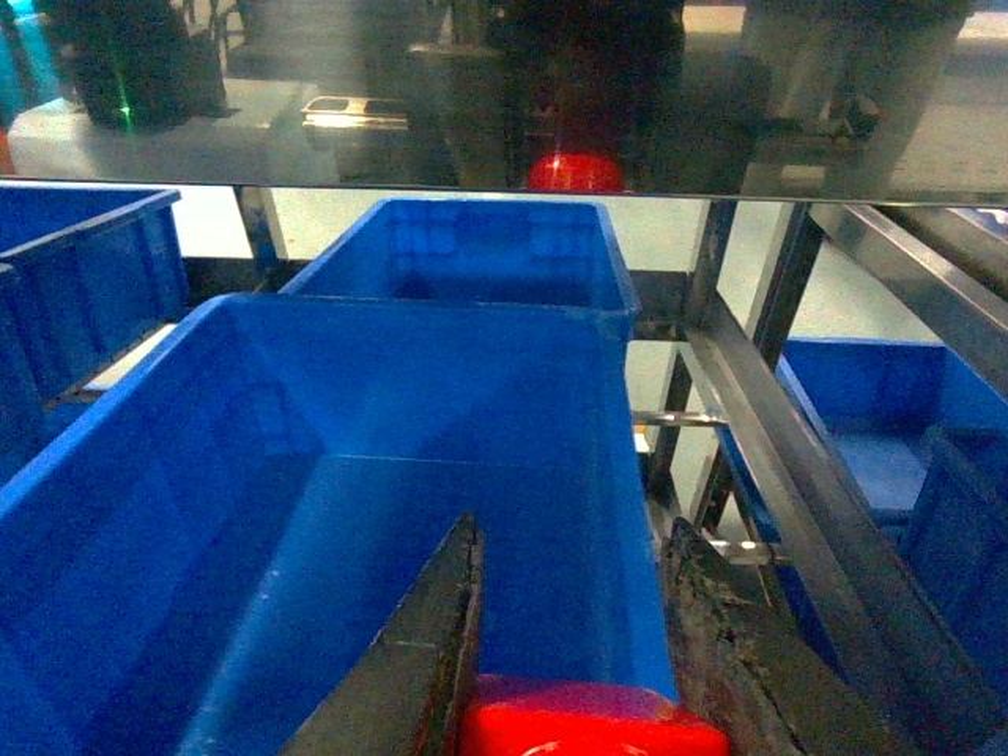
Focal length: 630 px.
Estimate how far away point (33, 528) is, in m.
0.33
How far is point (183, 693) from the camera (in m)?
0.40
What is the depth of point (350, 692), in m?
0.07
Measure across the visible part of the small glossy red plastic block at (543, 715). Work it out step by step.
Physical size ≈ 3.1 cm
Endpoints: (463, 715), (693, 715)
Size in the image = 693 − 463 = 230 px
